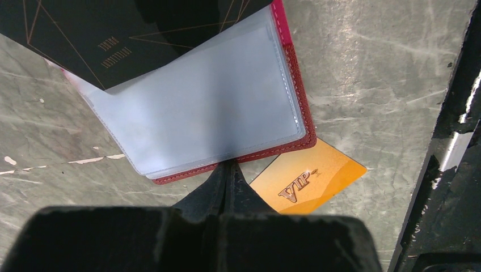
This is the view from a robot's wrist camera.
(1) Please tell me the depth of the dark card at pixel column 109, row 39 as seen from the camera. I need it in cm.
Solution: approximately 9 centimeters
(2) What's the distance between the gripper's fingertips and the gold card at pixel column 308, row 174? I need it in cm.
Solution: approximately 5 centimeters
